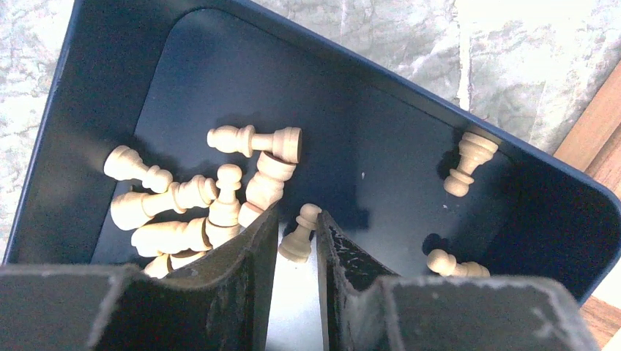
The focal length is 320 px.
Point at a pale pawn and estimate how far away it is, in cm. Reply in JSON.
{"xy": [124, 166], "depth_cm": 14.4}
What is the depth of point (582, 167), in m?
0.129
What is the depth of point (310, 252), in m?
0.165
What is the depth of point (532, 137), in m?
0.147
